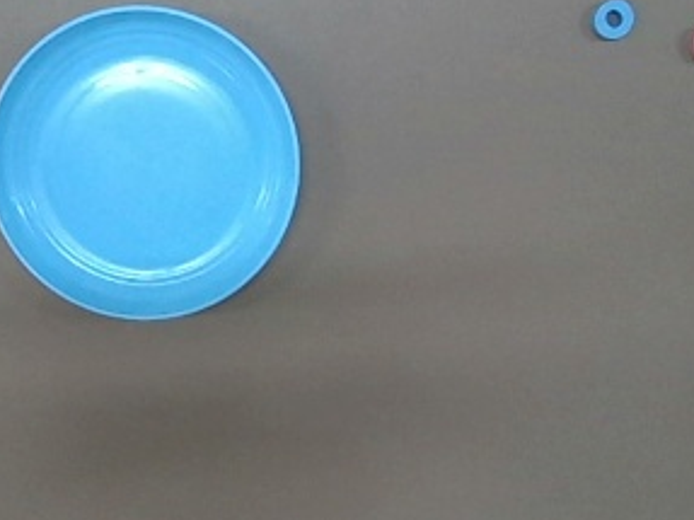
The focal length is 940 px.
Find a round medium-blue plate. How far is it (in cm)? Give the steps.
Pixel: (143, 160)
Endpoints: (142, 6), (142, 320)
Apparent span = 320 - 6 = 314 px
True span ≈ 19.8 cm
Distance = focal length × true span / apparent span = 940 × 19.8 / 314 = 59.3 cm
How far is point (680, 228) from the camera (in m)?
0.620
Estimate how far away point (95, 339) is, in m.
0.630
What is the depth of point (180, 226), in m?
0.608
